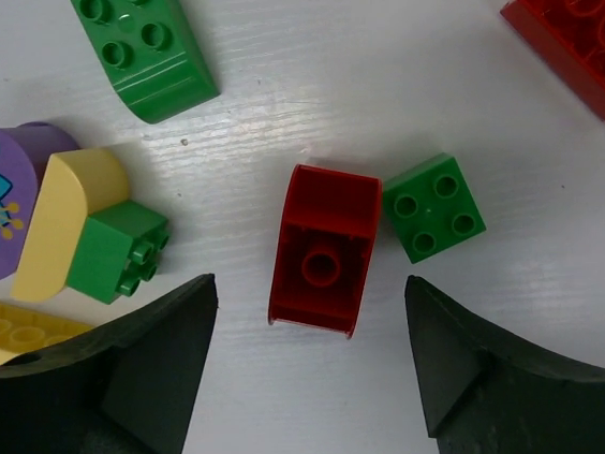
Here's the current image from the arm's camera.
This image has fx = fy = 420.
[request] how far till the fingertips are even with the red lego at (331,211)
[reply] 0.8 inches
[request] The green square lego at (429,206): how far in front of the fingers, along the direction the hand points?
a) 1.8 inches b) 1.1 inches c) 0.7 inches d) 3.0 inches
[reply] b
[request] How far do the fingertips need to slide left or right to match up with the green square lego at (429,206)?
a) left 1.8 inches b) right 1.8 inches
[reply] b
